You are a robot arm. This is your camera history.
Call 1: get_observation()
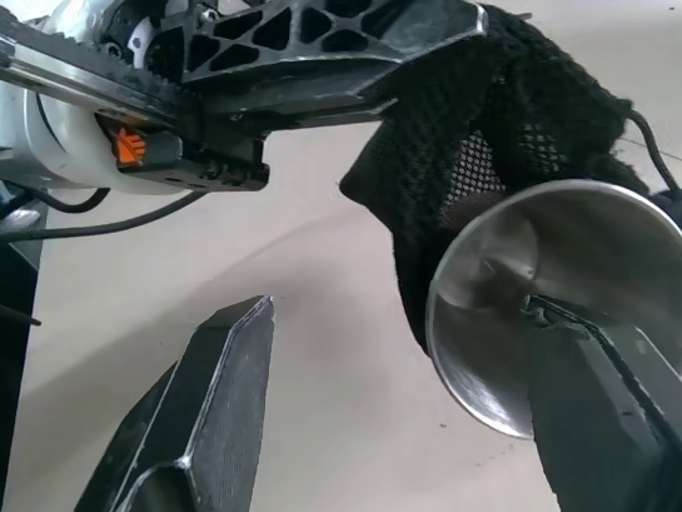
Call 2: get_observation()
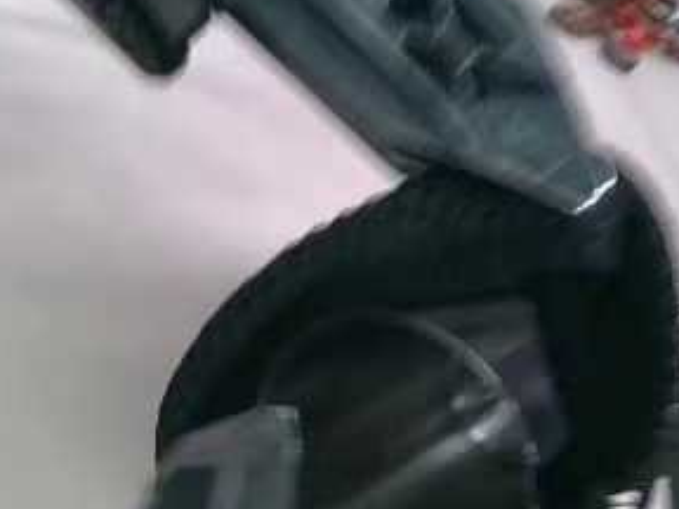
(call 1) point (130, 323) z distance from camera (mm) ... 309
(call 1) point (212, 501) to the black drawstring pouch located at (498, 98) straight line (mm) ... 92
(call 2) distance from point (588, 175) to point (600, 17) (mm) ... 374
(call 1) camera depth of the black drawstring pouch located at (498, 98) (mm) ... 104
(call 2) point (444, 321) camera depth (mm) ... 132
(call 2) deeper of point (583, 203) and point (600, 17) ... point (600, 17)
